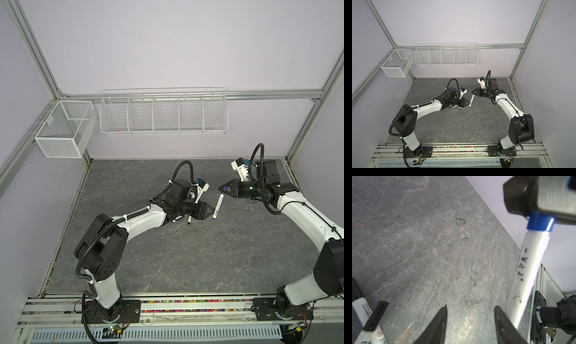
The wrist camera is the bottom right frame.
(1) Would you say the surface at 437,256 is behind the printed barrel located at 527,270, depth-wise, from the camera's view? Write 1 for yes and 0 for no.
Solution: 1
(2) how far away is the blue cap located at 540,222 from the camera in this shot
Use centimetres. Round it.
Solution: 5 cm
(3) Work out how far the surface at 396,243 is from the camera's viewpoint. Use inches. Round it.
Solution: 8 in
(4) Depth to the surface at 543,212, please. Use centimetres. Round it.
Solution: 4 cm
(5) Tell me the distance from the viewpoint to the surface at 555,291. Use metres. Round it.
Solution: 0.51 m
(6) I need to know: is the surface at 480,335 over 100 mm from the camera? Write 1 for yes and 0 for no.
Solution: 1
